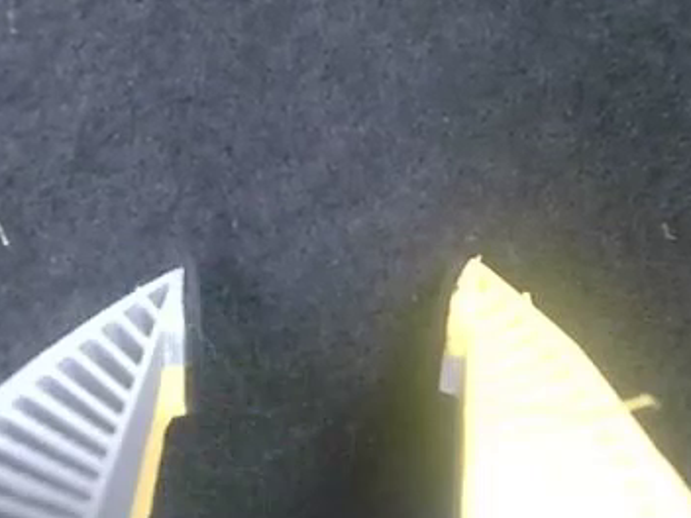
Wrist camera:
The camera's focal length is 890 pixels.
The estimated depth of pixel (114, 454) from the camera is 8.9 cm.
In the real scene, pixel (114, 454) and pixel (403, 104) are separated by 5.9 cm, point to point.
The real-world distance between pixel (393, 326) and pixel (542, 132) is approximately 3.4 cm.
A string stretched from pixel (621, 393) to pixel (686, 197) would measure 3.1 cm.
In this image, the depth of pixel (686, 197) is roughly 13.3 cm.
